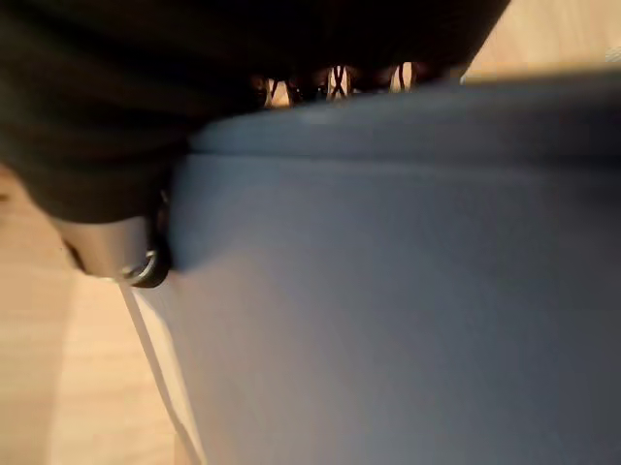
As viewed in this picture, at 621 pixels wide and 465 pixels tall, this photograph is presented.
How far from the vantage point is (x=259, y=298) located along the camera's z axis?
0.257 feet

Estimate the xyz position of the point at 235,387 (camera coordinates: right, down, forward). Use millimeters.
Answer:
(-19, 45, 97)

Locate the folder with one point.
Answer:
(408,292)

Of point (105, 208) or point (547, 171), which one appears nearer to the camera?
point (547, 171)

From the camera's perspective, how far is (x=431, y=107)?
4.3 centimetres

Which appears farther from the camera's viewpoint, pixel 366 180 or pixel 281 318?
pixel 281 318

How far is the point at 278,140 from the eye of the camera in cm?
6.1

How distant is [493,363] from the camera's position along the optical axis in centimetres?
4.5

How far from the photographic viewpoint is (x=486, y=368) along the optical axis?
46 millimetres

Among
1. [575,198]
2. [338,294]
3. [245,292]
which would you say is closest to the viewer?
[575,198]

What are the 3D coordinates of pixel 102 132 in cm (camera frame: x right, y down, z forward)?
(-3.8, -2.3, 6.1)

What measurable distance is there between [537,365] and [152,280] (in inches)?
4.12

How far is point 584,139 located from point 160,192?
3.51 inches

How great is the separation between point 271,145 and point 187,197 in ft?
0.122

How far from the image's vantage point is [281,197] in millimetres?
65

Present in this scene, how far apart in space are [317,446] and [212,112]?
83 mm

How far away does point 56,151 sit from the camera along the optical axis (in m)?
0.061

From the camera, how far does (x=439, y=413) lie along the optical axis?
52 mm
